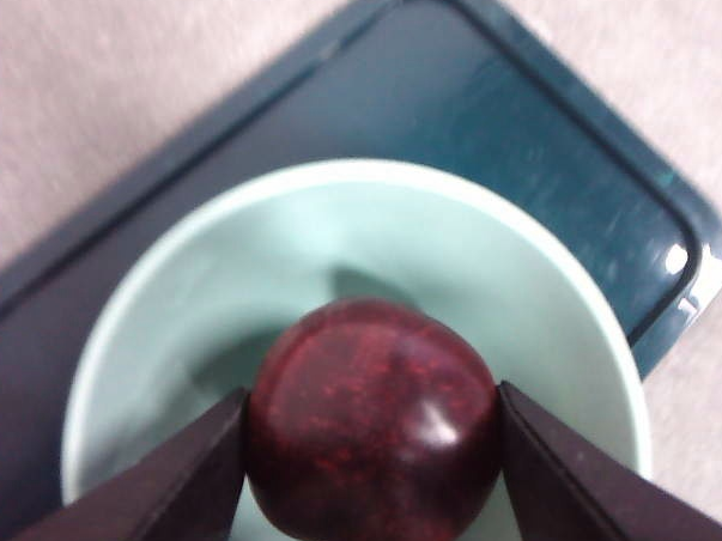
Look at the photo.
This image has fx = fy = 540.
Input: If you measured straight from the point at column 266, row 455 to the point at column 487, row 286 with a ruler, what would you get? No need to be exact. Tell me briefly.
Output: Around 0.07 m, point to point.
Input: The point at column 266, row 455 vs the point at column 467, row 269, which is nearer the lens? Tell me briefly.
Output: The point at column 266, row 455, it seems.
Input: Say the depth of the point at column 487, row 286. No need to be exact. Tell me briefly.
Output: That's 0.15 m.
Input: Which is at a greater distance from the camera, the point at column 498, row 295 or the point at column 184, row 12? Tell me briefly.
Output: The point at column 184, row 12 is the more distant one.
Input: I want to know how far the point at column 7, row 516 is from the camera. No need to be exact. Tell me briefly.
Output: Roughly 0.16 m.
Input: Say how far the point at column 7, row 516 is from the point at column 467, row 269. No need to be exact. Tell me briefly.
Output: Approximately 0.15 m.
